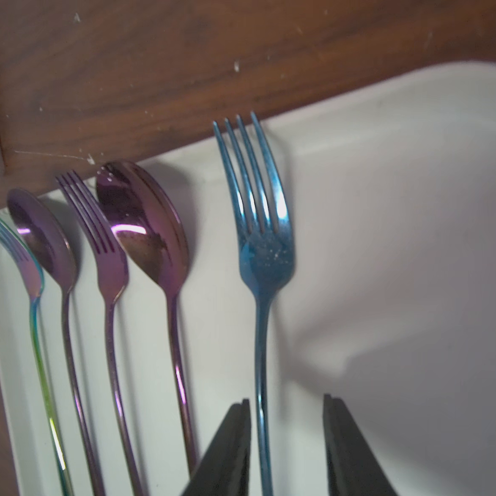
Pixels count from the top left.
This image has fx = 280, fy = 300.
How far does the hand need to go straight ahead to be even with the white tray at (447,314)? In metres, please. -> 0.009m
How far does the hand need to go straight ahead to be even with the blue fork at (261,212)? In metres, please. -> 0.039m
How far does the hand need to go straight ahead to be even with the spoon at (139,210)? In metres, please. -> 0.045m
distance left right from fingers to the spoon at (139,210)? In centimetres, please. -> 5.4cm to the left
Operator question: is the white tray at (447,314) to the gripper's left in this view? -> No
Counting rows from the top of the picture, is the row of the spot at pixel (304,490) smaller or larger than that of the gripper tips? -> Larger
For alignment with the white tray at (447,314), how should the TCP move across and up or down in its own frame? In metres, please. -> 0.052m to the right; 0.034m up
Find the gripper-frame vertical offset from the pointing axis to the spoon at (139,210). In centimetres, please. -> 5.3cm up
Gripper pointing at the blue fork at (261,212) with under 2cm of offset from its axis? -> No
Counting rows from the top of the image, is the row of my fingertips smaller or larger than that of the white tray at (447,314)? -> Larger
